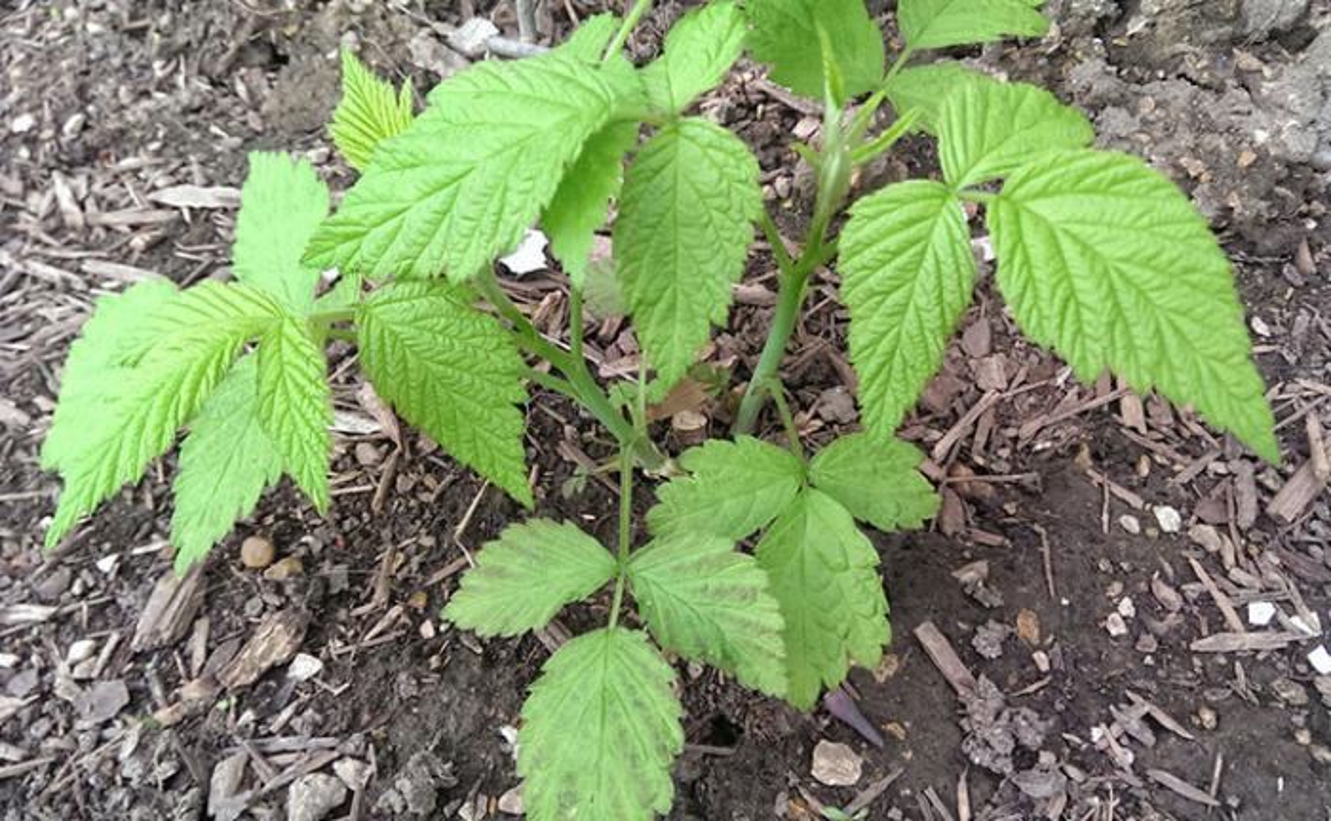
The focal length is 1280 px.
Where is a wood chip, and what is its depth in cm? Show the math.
Location: (198, 196)
Edge pixels: (149, 196), (238, 198)
Span in the image = √((238 − 149)² + (198 − 196)²) = 89 px
Physical span ≈ 3.3 cm
Depth = focal length × physical span ÷ span in the image = 1280 × 3.3 ÷ 89 = 47.5 cm
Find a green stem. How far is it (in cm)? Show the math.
Location: (624, 531)
Edge pixels: (613, 626), (628, 449)
Span in the image = √((628 − 613)² + (626 − 449)²) = 178 px
Physical span ≈ 4.7 cm
Depth = focal length × physical span ÷ span in the image = 1280 × 4.7 ÷ 178 = 33.8 cm
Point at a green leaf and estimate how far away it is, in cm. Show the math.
Location: (470, 170)
Edge pixels: (318, 265), (622, 75)
Span in the image = √((622 − 318)² + (265 − 75)²) = 358 px
Physical span ≈ 7.6 cm
Depth = focal length × physical span ÷ span in the image = 1280 × 7.6 ÷ 358 = 27.2 cm
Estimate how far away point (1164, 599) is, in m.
0.37
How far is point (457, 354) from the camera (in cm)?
30.0
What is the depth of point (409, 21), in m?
0.50
